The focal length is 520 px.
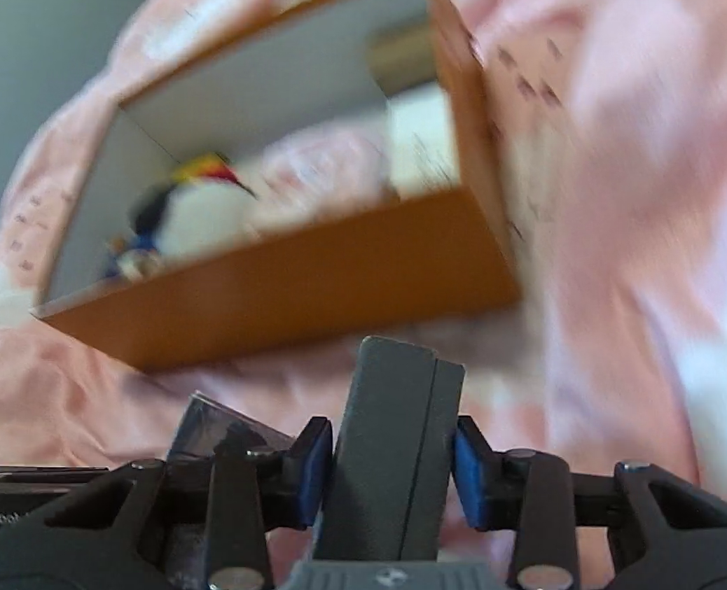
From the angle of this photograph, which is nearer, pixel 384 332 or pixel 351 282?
pixel 351 282

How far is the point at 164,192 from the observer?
0.322 meters

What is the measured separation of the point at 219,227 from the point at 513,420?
21.1 cm

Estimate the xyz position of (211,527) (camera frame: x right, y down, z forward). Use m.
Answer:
(-0.022, 0.033, 0.068)

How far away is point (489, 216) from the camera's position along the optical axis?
22.6 centimetres

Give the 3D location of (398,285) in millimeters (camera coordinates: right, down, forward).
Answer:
(17, -5, 259)

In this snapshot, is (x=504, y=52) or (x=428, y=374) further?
(x=504, y=52)

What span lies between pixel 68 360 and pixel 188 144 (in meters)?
0.220

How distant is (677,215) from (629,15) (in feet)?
0.332

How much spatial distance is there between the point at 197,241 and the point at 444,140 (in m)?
0.166

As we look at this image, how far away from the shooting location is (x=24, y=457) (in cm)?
31.0

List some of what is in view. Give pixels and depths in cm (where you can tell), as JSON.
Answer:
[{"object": "photo card box", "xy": [223, 429]}, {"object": "dark grey flat box", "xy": [391, 450], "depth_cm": 11.6}, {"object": "plush toy", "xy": [192, 219], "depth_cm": 32.0}]

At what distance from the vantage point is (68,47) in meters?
1.473

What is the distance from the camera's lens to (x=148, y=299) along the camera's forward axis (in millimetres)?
274

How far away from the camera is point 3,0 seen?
3.995 feet

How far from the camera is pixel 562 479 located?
0.082 meters

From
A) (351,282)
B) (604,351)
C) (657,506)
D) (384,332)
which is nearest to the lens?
(657,506)

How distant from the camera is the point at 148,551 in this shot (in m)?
0.064
